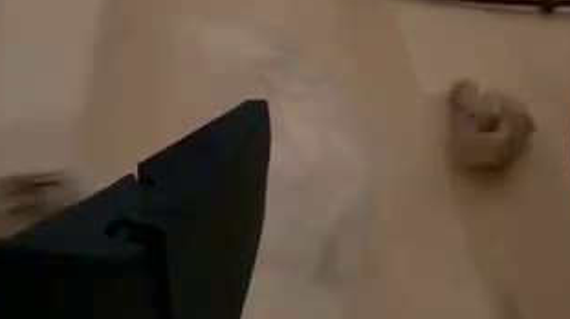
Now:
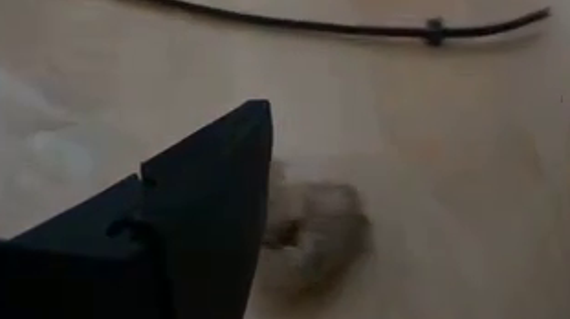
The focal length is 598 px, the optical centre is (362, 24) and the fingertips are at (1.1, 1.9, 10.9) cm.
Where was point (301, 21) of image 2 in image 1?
out of view
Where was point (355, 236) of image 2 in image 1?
[524, 136]
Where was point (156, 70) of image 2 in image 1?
[342, 27]
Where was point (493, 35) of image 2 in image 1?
out of view
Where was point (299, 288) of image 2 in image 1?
[489, 164]
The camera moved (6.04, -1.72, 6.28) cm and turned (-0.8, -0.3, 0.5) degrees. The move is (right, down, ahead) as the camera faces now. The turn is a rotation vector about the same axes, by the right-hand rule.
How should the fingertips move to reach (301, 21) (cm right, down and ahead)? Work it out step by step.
Match in image 1: out of view, so can't triangulate
Depth by eye ~ 20.9 cm
Right of the camera = (x - centre x) * depth / focal length = (301 - 362) * 20.9 / 598 = -2.1 cm
Down from the camera = (y - centre y) * depth / focal length = (21 - 24) * 20.9 / 598 = -0.1 cm
From the fingertips = (right, down, depth) - fingertips = (-2.1, -0.1, 20.9) - (1.1, 1.9, 10.9) = (-3.2, -2.0, 10.0) cm
Would the fingertips close on that exact spot? no
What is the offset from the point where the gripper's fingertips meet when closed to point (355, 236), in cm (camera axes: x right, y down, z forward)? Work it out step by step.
Match in image 1: (524, 136)
Lens distortion: small
Without the rotation = (524, 136) rotated by (0.8, 0.3, -0.5) degrees = (528, 126)
Disparity in x = 528 - 355 = 173 px
Pixels from centre = 528 - 362 = 166 px
Depth = (focal length * move right - pixels from centre * move ahead) / disparity = (598 * 6.04 - 166 * 6.28) / 173 = (3611.92 - 1042.48) / 173 = 2569.44 / 173 = 14.9 cm
Right of the camera = (x - centre x) * depth / focal length = (355 - 362) * 14.9 / 598 = -0.2 cm
Down from the camera = (y - centre y) * depth / focal length = (236 - 24) * 14.9 / 598 = 5.3 cm
From the fingertips = (right, down, depth) - fingertips = (-0.2, 5.3, 14.9) - (1.1, 1.9, 10.9) = (-1.3, 3.4, 4.0) cm
Would the fingertips close on that exact spot? no
